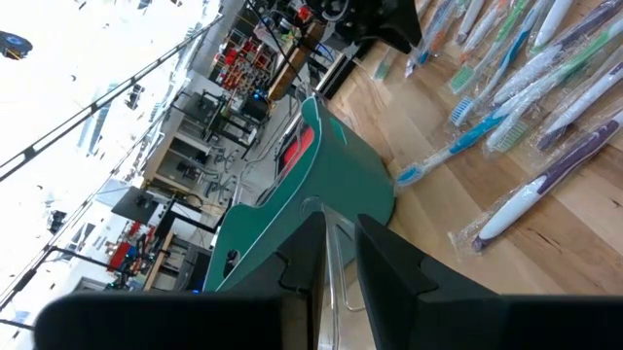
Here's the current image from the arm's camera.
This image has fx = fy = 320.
Which one is farther, camera-wise: the surface at (28,138) or the surface at (231,254)?
A) the surface at (28,138)
B) the surface at (231,254)
A

Figure out whether the surface at (539,97) or the surface at (83,87) is nearer the camera.
A) the surface at (539,97)
B) the surface at (83,87)
A

Relative to the camera, is the surface at (33,158) nearer than the surface at (204,206)?
A) No
B) Yes
B

Please report the distance between the lens and the surface at (227,67).
A) 2.21 metres
B) 3.90 metres
B

